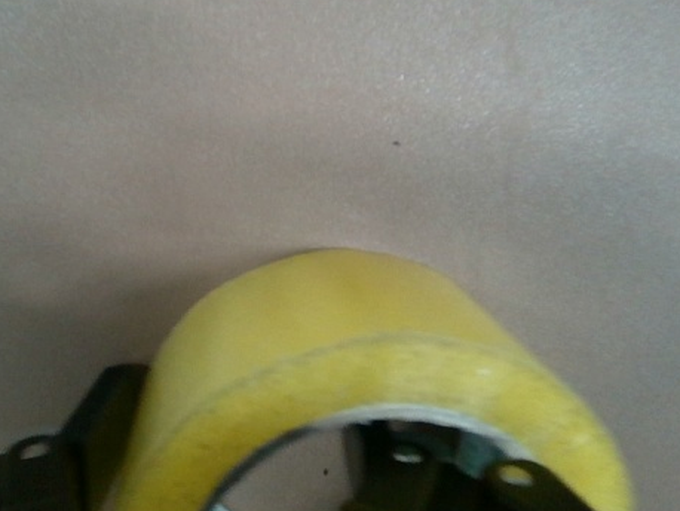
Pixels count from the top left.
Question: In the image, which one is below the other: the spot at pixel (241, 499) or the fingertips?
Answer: The spot at pixel (241, 499)

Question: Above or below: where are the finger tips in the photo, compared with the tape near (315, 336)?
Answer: Below

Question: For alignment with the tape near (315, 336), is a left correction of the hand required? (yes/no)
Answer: No

